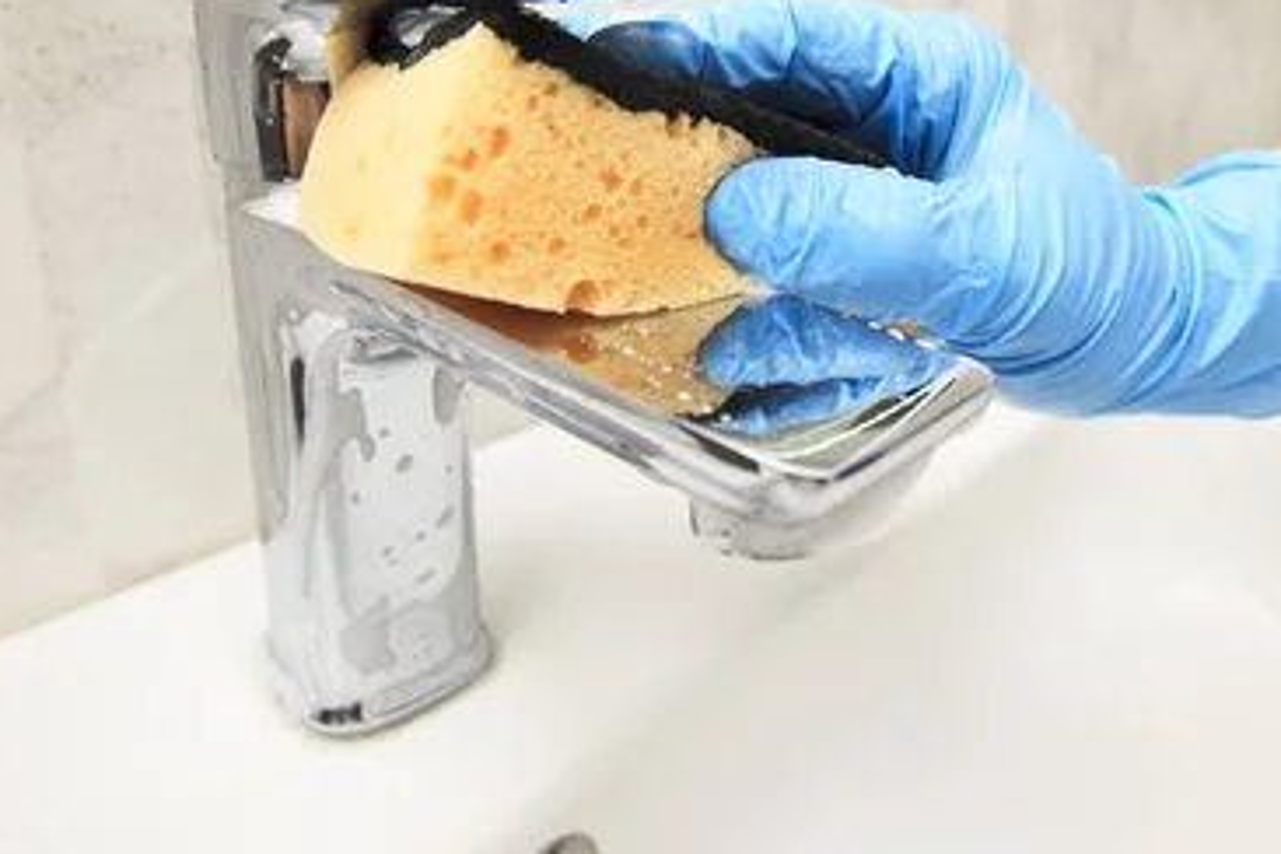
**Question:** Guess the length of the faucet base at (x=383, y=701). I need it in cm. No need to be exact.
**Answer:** 5 cm

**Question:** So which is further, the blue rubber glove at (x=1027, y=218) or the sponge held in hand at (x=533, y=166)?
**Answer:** the blue rubber glove

